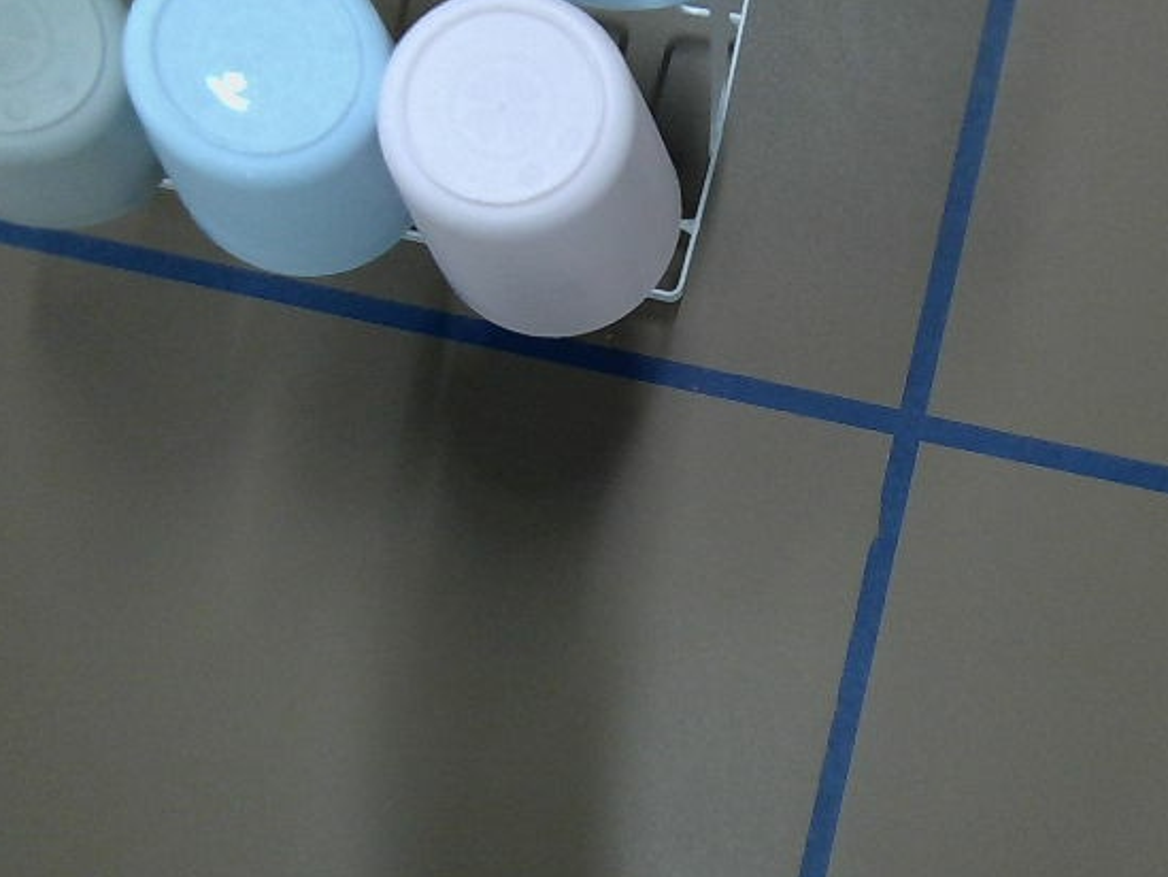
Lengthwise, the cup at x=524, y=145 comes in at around 10 centimetres.
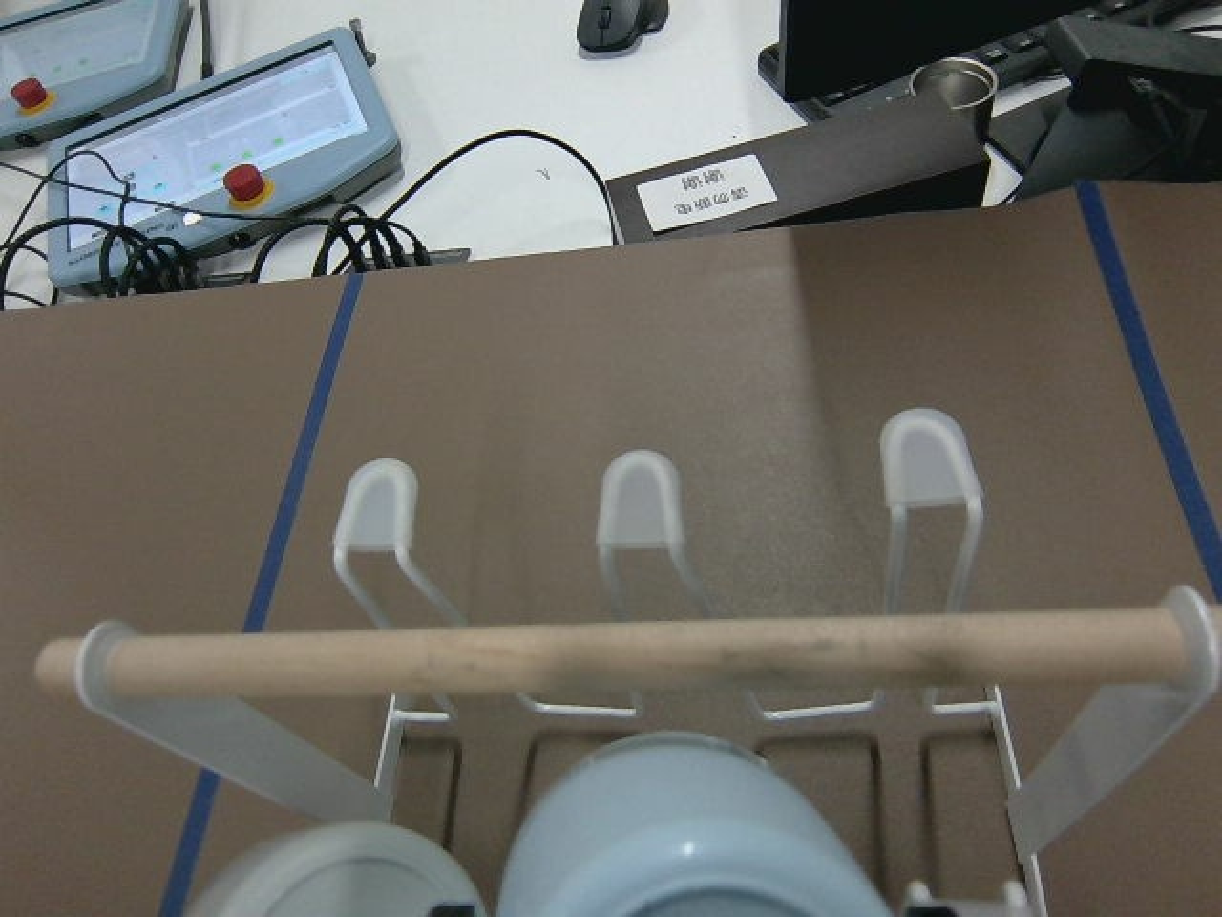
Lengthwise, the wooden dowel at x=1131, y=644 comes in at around 21 centimetres.
